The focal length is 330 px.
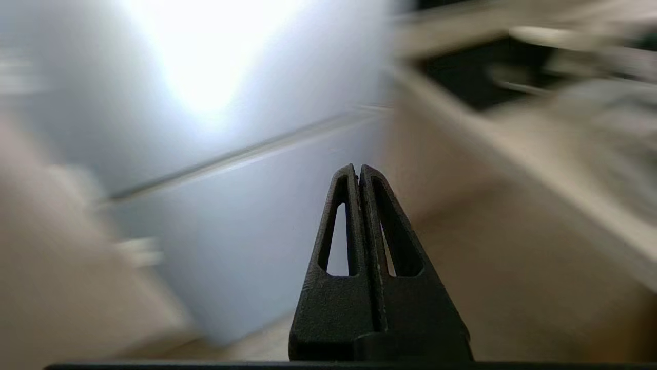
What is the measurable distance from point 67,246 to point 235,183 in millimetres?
378

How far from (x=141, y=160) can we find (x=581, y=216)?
2.328 feet

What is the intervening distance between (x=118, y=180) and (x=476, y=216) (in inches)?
56.52

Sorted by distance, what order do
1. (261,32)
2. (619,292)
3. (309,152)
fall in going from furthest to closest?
(619,292) > (309,152) > (261,32)

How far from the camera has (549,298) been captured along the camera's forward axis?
1.261 metres

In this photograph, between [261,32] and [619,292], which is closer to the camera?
[261,32]

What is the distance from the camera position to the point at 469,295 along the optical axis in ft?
4.213

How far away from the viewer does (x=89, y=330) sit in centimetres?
88.7

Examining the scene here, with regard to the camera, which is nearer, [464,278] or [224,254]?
[224,254]

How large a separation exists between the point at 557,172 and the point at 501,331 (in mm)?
894

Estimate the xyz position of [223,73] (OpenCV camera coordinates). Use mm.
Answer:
(-168, -179, 530)

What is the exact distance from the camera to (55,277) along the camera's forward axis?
0.722 metres

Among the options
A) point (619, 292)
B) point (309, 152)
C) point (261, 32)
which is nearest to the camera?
point (261, 32)

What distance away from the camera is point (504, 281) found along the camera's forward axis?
1.315 metres

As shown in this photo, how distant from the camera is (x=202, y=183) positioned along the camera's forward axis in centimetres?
64.7

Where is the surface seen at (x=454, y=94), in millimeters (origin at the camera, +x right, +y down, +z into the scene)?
(261, -186, 676)

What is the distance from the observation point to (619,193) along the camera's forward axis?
19.66 inches

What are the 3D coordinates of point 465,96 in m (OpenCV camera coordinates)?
(0.281, -0.181, 0.668)

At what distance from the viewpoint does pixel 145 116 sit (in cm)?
51.3

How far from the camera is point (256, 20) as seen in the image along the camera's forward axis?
1.639 ft

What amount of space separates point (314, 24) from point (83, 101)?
0.364 meters

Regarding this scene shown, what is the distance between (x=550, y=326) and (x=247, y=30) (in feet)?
4.558
